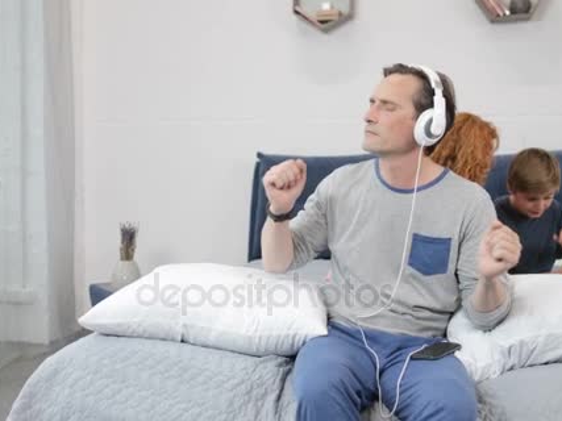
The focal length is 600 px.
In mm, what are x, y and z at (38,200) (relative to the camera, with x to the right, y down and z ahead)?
(-1044, -43, 2558)

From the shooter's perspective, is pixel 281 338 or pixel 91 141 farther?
pixel 91 141

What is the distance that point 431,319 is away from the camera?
4.58 feet

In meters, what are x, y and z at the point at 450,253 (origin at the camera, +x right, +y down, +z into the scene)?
(0.39, 0.10, 1.38)

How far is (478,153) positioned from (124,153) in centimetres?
175

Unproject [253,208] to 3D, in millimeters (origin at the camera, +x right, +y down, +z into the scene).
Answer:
(-119, -8, 2576)

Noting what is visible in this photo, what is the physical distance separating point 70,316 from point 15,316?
39 centimetres

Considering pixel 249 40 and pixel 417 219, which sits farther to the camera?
pixel 249 40

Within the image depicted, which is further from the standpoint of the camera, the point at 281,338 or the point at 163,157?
the point at 163,157

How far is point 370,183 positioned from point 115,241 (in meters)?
1.80

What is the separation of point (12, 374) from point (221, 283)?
4.34 feet

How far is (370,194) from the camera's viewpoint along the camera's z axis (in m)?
1.44

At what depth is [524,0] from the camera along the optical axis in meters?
2.38

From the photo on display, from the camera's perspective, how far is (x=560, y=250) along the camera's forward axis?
6.69 ft

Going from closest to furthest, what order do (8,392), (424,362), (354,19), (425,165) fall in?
(424,362) → (425,165) → (8,392) → (354,19)

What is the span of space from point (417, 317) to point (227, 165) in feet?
5.07

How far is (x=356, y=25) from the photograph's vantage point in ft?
8.50

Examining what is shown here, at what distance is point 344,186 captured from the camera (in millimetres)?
1493

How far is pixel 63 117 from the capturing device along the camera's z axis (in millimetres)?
2714

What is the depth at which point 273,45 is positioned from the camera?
8.75 feet

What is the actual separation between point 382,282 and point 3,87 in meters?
1.71

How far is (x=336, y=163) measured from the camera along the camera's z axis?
2.43 m

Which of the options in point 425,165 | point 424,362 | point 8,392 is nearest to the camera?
point 424,362
